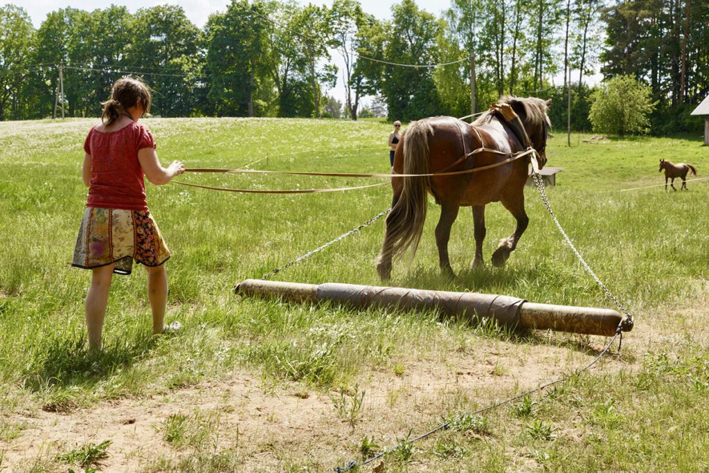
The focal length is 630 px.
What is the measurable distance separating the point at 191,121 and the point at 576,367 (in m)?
52.3

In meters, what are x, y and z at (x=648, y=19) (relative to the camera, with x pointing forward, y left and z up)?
(59.00, -27.72, 20.44)

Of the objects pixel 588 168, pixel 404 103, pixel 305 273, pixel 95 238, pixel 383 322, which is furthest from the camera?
pixel 404 103

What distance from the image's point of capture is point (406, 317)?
18.1ft

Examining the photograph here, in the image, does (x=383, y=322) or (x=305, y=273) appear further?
(x=305, y=273)

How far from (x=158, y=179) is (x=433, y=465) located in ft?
8.96

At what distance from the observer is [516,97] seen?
357 inches

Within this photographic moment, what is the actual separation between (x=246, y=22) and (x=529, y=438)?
77.7 meters

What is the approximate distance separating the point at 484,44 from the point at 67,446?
6965 centimetres

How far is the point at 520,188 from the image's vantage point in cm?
854

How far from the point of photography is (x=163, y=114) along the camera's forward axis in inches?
3137

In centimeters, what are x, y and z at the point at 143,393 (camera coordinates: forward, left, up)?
(393, 132, -98)

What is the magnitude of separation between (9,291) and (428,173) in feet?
14.9

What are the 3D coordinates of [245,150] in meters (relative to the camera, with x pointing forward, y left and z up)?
(36.38, 6.34, 4.99)

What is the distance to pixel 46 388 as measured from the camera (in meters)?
3.84

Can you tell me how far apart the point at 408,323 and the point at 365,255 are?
3263 millimetres

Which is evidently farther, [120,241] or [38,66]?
[38,66]

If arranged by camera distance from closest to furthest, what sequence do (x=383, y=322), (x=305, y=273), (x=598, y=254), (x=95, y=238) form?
(x=95, y=238) < (x=383, y=322) < (x=305, y=273) < (x=598, y=254)

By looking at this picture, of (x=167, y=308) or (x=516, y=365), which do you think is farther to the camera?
(x=167, y=308)

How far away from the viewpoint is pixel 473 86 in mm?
26953

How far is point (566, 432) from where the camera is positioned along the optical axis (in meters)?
3.53

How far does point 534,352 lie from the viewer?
505 cm

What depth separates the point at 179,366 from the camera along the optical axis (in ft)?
14.1
